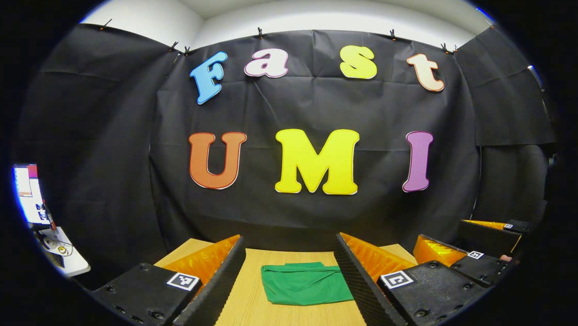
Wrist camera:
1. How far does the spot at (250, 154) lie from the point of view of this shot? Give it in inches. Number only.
24.4
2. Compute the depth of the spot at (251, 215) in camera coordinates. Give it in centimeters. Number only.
65.2
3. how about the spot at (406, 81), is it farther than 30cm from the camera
yes
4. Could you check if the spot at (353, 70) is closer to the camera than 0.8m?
yes
